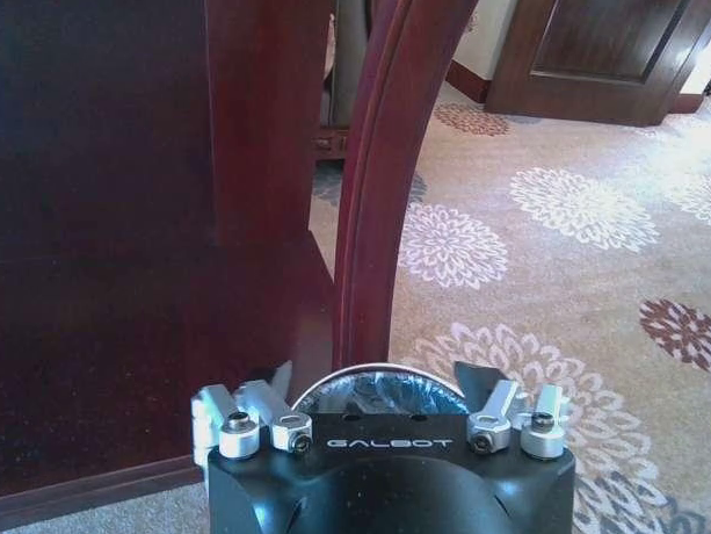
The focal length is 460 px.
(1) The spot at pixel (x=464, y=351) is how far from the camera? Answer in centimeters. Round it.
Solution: Depth: 86 centimeters.
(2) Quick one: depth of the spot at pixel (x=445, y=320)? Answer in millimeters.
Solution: Estimated at 908 millimeters.
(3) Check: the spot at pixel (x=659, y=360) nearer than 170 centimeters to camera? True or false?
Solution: True
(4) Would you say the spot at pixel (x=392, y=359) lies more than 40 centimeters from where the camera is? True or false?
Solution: True
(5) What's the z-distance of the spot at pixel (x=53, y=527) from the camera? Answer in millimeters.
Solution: About 546 millimeters from the camera.
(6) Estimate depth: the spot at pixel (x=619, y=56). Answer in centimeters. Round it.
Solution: Roughly 181 centimeters.
